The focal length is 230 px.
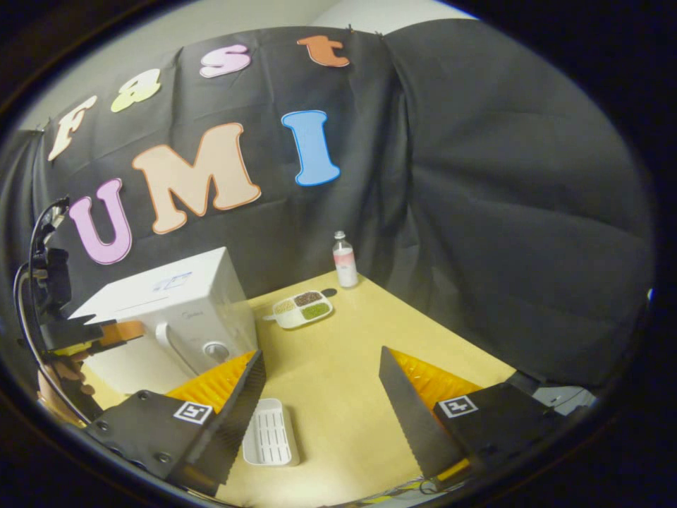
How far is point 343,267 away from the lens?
0.707 m

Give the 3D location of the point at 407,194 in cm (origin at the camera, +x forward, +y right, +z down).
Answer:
(95.2, 31.6, -30.2)

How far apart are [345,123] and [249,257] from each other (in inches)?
26.13

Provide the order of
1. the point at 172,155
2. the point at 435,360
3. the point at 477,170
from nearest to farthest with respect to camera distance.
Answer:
1. the point at 435,360
2. the point at 172,155
3. the point at 477,170

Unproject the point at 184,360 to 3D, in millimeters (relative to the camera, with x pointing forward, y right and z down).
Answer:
(262, -244, 196)

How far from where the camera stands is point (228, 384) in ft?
0.287

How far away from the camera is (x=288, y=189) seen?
718 mm

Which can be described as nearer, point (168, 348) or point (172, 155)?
point (168, 348)

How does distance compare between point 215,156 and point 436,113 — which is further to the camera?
point 436,113

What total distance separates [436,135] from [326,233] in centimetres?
64.6

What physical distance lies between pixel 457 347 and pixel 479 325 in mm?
613

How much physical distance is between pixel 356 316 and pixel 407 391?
502 millimetres

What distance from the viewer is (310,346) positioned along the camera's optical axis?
1.590ft

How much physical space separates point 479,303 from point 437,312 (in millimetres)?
287

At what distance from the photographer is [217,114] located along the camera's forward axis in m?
0.519

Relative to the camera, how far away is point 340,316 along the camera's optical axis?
0.589 metres

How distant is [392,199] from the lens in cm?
92.2

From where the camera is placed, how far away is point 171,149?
0.489 meters

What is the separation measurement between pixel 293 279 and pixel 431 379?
0.758m

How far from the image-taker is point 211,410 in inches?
2.25

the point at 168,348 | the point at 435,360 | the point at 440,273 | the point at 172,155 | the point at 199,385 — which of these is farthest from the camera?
the point at 440,273

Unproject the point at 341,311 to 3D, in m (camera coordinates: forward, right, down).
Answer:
(0.614, 0.011, 0.182)

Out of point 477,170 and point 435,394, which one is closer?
point 435,394
